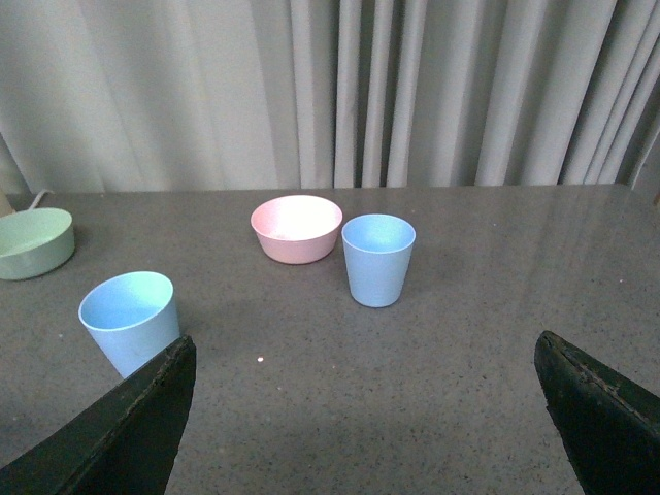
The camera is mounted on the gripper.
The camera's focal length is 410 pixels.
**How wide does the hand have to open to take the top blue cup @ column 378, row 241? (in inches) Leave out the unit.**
2.5

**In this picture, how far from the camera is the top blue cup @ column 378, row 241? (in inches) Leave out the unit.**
18.4

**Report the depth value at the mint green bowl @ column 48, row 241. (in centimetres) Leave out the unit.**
50.9

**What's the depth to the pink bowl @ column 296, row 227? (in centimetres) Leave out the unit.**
59.5

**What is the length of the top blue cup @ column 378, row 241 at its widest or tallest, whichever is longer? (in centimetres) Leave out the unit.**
10.2

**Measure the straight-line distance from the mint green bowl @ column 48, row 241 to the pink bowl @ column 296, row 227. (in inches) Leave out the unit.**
12.4

